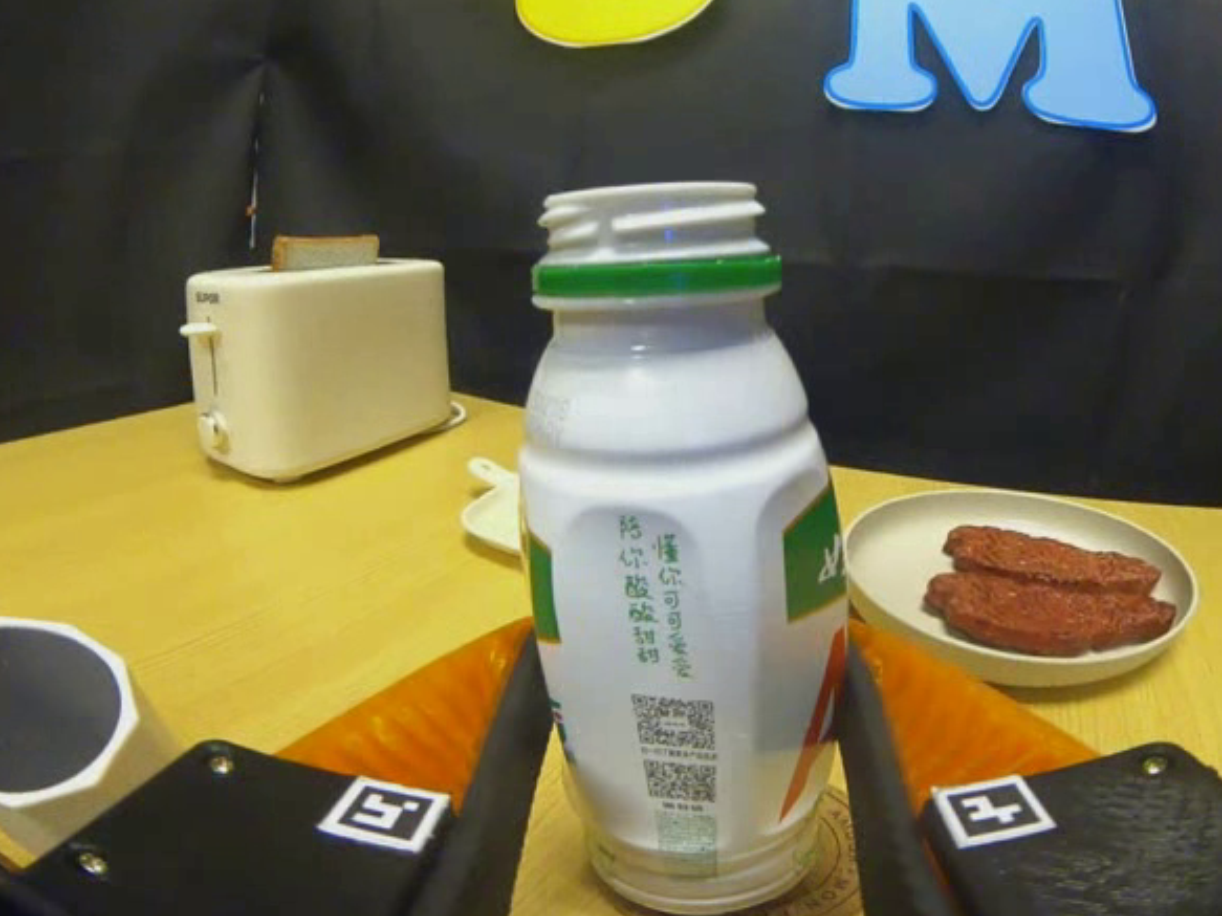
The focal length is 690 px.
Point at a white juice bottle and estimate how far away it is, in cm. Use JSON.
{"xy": [682, 562], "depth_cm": 8.7}
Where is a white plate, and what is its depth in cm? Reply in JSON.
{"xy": [891, 552], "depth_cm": 35.4}
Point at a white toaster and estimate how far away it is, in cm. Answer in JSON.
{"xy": [315, 363], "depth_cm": 45.9}
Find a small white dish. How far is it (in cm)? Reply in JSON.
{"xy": [493, 510], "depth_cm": 41.0}
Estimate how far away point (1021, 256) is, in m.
0.58
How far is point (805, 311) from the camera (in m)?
0.66
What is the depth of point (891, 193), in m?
0.61
